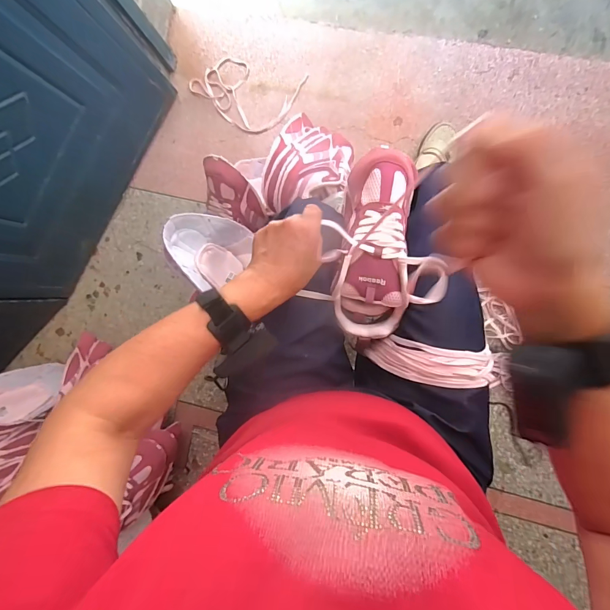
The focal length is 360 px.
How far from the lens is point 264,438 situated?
32.9cm

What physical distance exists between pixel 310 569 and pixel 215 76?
113.8 centimetres

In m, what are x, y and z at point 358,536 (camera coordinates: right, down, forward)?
(0.030, 0.130, 0.204)

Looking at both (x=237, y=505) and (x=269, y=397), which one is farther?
(x=269, y=397)

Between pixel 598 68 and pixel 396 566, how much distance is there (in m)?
1.23

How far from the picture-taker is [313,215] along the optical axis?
1.270 feet

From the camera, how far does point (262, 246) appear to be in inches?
15.24

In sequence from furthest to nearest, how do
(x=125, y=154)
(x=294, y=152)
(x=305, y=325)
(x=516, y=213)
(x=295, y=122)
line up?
(x=125, y=154) → (x=295, y=122) → (x=294, y=152) → (x=305, y=325) → (x=516, y=213)

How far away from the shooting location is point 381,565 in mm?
191

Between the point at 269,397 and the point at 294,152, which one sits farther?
the point at 294,152

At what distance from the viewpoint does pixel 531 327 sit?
226 mm

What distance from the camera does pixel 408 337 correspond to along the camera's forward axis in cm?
48.4

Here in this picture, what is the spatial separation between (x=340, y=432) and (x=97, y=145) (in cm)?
86.6

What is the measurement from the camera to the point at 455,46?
36.40 inches

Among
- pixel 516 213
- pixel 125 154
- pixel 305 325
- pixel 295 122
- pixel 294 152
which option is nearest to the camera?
pixel 516 213

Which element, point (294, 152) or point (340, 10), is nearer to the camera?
point (294, 152)

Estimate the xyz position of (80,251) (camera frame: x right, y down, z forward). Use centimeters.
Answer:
(-60.0, -14.3, 96.4)

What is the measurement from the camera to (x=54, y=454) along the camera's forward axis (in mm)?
261

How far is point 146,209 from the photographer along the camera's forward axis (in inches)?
39.28

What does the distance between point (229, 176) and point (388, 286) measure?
39.3cm

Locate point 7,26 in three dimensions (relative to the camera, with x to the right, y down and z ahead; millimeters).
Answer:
(-490, -459, 594)

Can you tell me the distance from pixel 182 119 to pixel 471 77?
76.7 centimetres

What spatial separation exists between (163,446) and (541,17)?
1.45 metres
